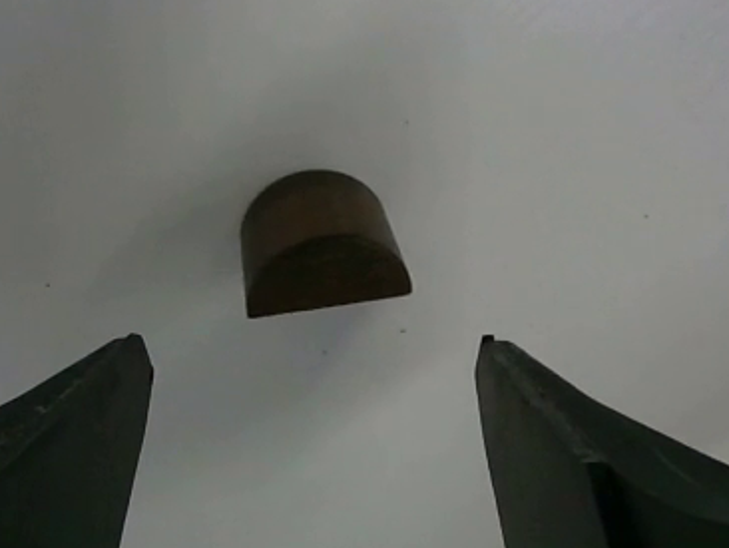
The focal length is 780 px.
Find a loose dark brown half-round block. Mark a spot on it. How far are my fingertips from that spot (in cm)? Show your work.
Where the fingertips would meet: pixel (308, 353), depth: about 14.9 cm
Loose dark brown half-round block: pixel (323, 242), depth: about 15.5 cm
Ahead = object depth - fingertip depth = 15.5 - 14.9 = 0.6 cm
Right of the fingertips: about 0.3 cm
Down from the fingertips: about -2.1 cm
Distance = sqrt(ahead^2 + right^2 + down^2) = sqrt(0.6^2 + 0.3^2 + (-2.1)^2) = 2.2 cm
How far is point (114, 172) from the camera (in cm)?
17.0
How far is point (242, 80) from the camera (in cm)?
16.3
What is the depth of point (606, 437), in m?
0.092
